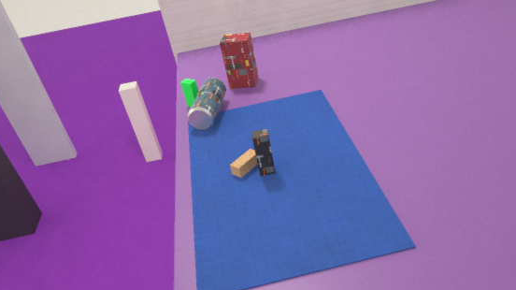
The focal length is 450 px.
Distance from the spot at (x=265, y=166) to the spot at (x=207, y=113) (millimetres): 202
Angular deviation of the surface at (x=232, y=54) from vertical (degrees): 0
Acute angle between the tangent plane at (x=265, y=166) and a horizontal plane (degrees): 90
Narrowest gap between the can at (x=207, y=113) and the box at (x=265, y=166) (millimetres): 172
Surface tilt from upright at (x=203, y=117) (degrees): 1
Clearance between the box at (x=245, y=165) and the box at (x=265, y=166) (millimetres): 10
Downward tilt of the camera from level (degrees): 33
